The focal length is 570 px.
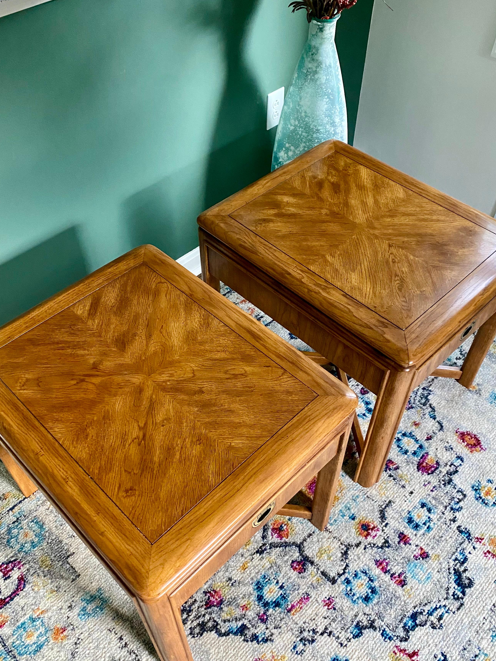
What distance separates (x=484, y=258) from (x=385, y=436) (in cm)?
44

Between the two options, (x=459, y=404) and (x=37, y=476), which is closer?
(x=37, y=476)

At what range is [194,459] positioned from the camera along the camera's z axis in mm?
934

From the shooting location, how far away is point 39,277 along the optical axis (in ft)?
4.90

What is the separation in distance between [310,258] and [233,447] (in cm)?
48

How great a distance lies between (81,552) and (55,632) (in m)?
0.17

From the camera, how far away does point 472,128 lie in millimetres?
1889

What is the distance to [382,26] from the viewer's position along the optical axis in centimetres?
196

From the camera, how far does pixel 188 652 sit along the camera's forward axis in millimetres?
1046

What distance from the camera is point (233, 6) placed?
4.98 feet

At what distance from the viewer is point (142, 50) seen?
4.54 ft

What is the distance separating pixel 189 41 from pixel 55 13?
1.27 ft

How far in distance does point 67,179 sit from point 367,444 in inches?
37.5

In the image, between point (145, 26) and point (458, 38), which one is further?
point (458, 38)

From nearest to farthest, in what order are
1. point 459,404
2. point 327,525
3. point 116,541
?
1. point 116,541
2. point 327,525
3. point 459,404

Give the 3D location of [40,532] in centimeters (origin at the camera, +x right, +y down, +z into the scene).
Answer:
(-49, 47, 133)

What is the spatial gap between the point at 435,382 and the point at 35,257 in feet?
3.73

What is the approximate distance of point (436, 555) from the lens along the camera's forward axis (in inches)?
50.8

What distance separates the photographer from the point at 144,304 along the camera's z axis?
3.88ft

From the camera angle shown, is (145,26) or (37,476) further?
(145,26)

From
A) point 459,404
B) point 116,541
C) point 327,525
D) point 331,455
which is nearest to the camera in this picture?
point 116,541

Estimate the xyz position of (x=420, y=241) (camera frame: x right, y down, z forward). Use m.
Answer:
(0.38, -0.20, 1.27)

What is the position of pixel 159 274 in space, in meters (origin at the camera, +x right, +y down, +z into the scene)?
(-0.19, -0.12, 1.24)
